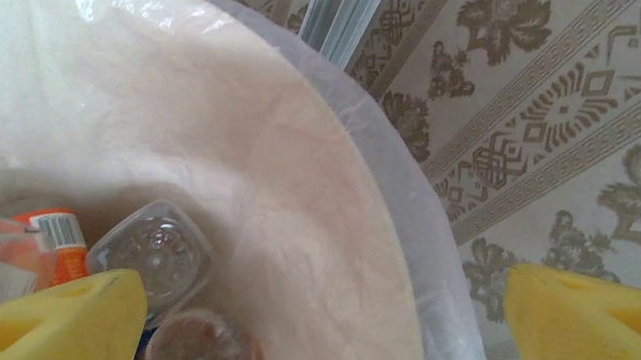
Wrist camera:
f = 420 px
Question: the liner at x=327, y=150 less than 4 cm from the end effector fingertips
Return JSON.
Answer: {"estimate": false}

